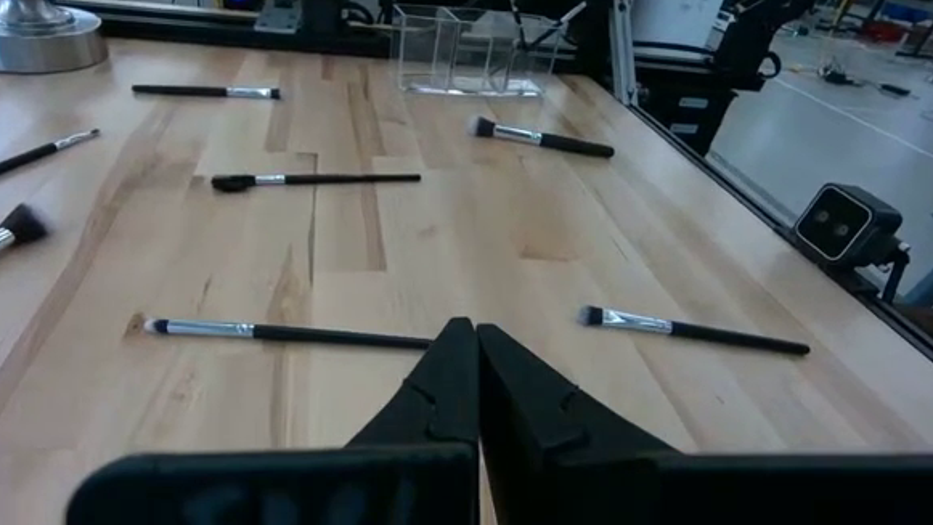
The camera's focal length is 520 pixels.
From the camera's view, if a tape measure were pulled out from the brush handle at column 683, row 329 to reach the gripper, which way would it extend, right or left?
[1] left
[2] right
[1]
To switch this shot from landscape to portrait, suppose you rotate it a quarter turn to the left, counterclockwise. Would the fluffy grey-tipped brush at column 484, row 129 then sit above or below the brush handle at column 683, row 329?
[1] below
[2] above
[1]
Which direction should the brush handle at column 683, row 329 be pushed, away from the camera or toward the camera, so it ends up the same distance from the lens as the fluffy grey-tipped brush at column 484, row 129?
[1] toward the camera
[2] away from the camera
[2]
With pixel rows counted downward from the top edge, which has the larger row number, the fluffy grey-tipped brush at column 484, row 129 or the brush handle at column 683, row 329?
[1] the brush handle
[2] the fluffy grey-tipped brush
[1]
